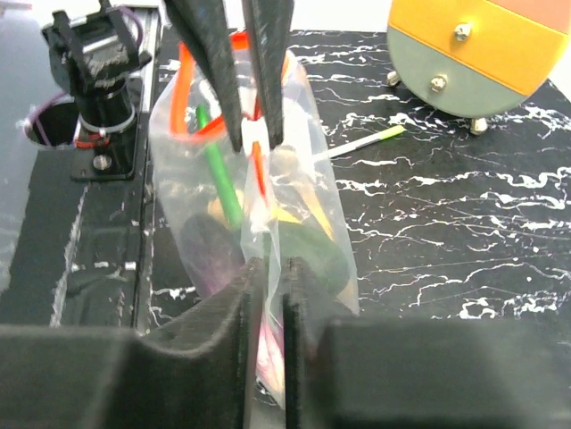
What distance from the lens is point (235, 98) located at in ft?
0.470

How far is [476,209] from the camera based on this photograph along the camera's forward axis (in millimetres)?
486

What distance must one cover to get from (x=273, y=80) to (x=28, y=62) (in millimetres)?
594

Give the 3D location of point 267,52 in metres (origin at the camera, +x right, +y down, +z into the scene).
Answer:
(-0.006, -0.056, 0.135)

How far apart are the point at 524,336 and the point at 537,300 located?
466mm

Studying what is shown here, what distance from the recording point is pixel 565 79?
697mm

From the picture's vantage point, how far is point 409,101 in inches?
24.08

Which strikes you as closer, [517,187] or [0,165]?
[0,165]

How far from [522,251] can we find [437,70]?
0.271 meters

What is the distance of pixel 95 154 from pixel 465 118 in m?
0.534

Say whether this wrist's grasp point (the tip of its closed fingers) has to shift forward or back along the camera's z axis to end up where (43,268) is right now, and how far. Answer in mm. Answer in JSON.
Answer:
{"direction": "forward", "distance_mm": 227}

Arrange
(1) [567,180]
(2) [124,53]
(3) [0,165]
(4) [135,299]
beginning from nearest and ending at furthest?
(4) [135,299] < (2) [124,53] < (3) [0,165] < (1) [567,180]

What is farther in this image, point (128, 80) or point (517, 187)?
point (128, 80)

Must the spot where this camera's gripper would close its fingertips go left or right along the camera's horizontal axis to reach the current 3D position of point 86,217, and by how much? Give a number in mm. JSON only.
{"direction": "left", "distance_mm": 208}

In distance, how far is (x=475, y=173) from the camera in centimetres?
52.6

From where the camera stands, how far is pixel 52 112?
510 millimetres

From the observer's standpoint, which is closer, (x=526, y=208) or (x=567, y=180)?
(x=526, y=208)

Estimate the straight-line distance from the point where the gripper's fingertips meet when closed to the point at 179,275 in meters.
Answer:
0.263

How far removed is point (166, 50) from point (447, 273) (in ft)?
1.753

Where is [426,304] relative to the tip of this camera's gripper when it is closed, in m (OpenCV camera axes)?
(0.152, 0.075, 0.248)

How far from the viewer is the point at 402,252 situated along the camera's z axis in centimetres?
43.4

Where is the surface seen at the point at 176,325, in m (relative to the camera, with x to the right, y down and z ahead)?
(-0.024, 0.024, 0.084)

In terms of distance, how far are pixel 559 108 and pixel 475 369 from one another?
0.796m

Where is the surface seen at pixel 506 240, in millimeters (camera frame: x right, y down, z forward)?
(268, 32, 460)

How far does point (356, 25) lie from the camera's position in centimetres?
74.2

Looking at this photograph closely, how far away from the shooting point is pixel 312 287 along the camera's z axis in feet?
0.355

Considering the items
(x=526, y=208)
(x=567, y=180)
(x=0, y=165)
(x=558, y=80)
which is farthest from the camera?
(x=558, y=80)
